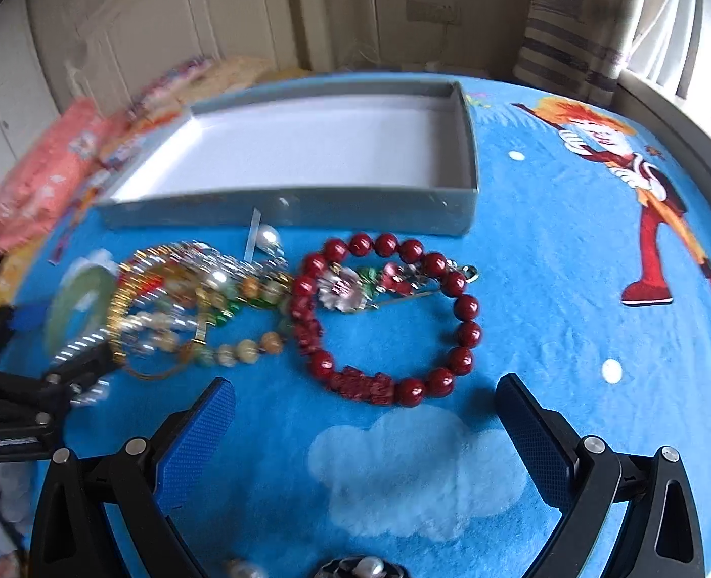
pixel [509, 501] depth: 84 mm.
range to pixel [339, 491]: 97 mm.
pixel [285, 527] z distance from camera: 89 mm.
